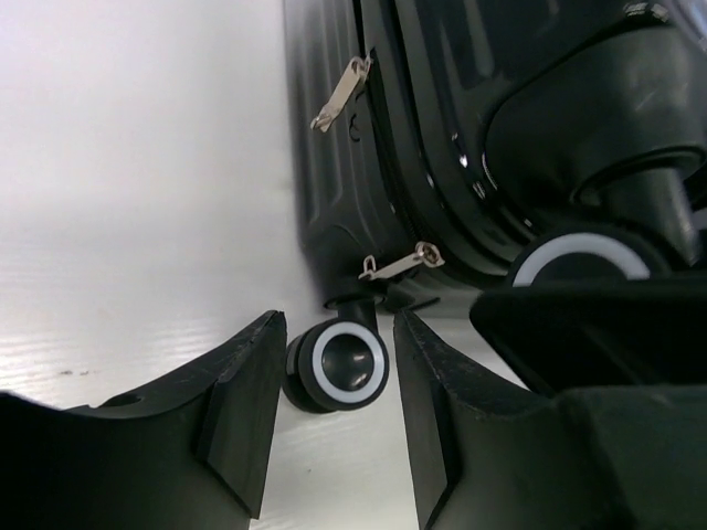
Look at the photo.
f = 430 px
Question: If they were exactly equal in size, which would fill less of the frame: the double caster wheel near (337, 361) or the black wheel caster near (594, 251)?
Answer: the double caster wheel

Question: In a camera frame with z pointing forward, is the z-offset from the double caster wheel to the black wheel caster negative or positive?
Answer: negative

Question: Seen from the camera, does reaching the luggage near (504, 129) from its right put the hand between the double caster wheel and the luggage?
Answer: no

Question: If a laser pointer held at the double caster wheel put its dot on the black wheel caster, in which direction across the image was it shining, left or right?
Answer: right

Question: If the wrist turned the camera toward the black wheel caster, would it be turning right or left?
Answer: right

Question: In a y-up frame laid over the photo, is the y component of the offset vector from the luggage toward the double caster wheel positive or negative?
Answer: negative

